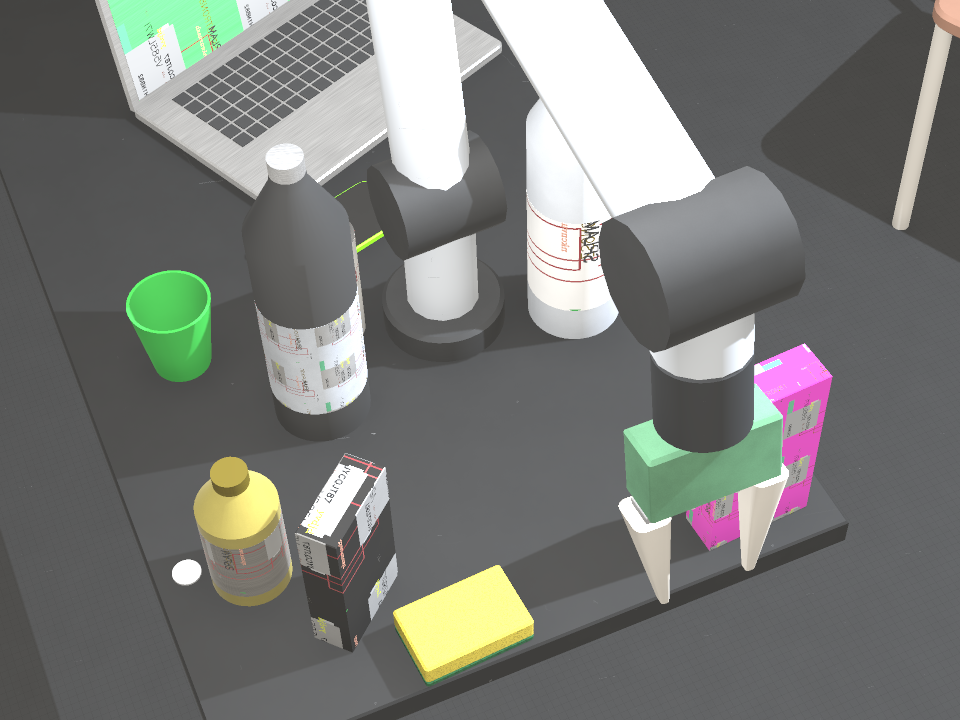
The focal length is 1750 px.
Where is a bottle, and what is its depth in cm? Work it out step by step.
Pixel: (243, 534)
Opposite edges: (201, 541), (283, 520)
Apparent span = sqrt((283 - 201)^2 + (541 - 520)^2) = 85 px
Actual span ≈ 6.8 cm
Distance = focal length * actual span / apparent span = 1750 * 6.8 / 85 = 140.0 cm
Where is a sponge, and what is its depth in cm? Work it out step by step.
Pixel: (463, 625)
Opposite edges: (407, 650), (519, 599)
Apparent span = sqrt((519 - 407)^2 + (650 - 599)^2) = 123 px
Actual span ≈ 10.1 cm
Distance = focal length * actual span / apparent span = 1750 * 10.1 / 123 = 143.7 cm
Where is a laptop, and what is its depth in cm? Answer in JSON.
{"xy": [260, 78], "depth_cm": 187.9}
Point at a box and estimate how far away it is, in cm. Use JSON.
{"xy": [348, 551], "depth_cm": 135.0}
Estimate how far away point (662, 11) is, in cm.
334.0
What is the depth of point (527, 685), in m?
2.423
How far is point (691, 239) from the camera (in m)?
1.036
